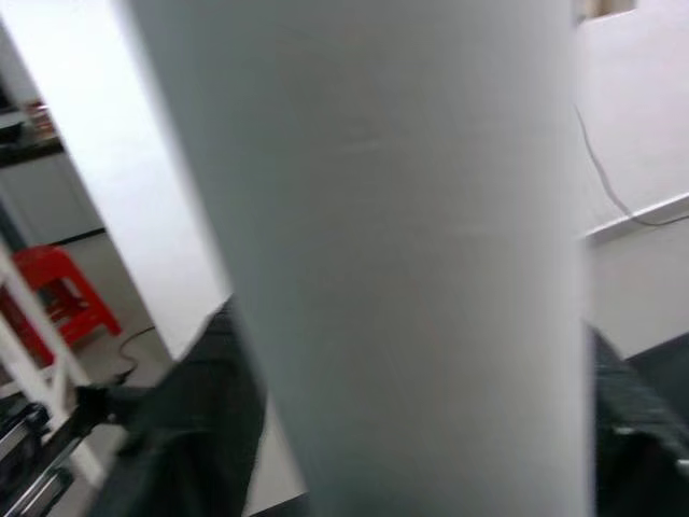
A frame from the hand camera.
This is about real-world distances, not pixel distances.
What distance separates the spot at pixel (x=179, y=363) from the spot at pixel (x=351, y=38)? ~5.6 centimetres
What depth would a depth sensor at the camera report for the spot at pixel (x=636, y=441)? Roughly 6.0 centimetres from the viewpoint.
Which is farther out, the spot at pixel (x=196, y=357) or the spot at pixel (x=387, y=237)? the spot at pixel (x=196, y=357)
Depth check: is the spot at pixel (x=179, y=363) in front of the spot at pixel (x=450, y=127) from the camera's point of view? No.
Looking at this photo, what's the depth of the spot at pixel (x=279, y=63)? Somewhere near 4.5 centimetres.
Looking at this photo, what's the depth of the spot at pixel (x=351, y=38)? It's roughly 4.4 centimetres from the lens.
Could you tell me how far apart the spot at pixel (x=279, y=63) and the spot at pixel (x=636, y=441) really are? Just about 6.6 centimetres.
